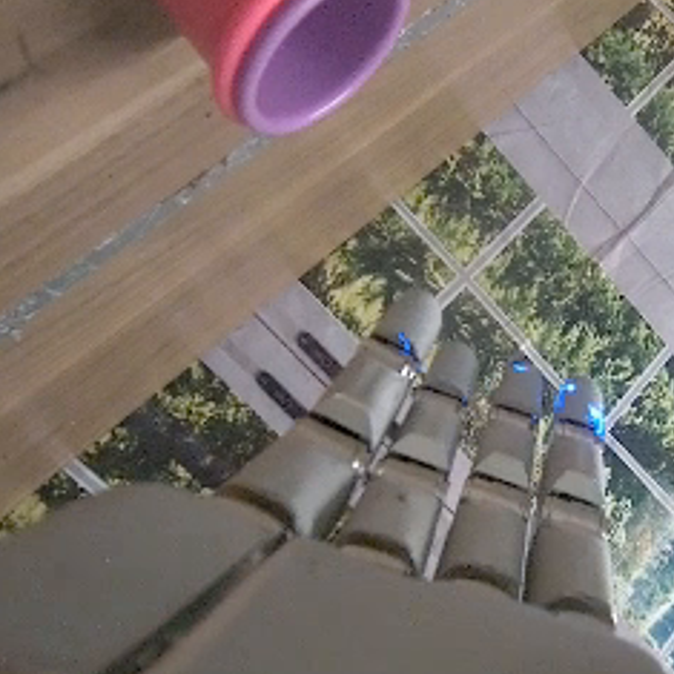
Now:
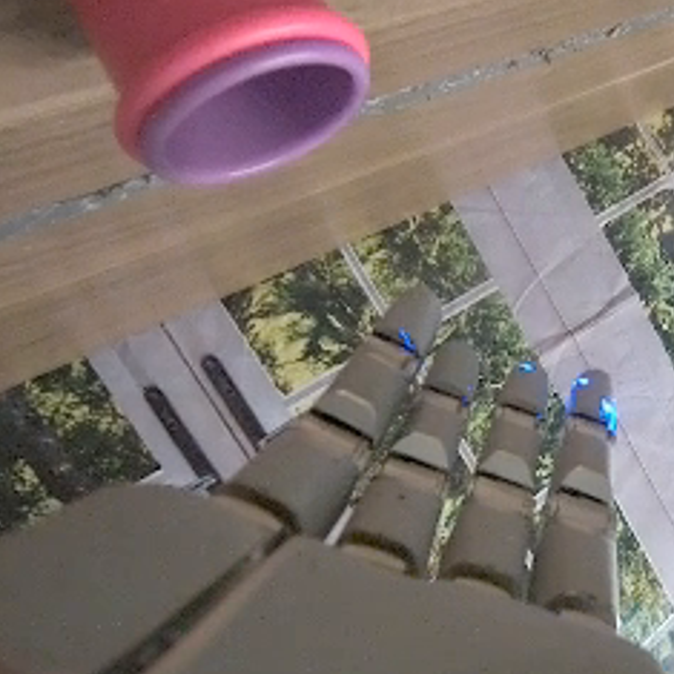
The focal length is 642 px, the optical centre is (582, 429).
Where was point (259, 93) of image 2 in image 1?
[322, 24]
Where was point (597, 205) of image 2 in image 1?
[626, 94]
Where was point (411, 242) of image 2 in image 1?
[455, 181]
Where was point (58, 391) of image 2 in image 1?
[186, 394]
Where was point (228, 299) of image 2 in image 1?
[305, 277]
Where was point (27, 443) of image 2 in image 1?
[173, 445]
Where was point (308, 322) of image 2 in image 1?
[379, 282]
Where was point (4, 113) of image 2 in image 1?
[109, 120]
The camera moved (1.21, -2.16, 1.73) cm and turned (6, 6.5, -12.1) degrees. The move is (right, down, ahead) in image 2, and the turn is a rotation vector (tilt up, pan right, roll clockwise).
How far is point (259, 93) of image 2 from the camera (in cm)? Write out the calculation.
Match in image 1: (322, 24)
Lens distortion: small, but non-square pixels can throw off triangulation
Estimated depth ≈ 18.4 cm
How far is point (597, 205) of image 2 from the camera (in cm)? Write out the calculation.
Match in image 1: (626, 94)
Lens distortion: small, but non-square pixels can throw off triangulation
Estimated depth ≈ 73.4 cm
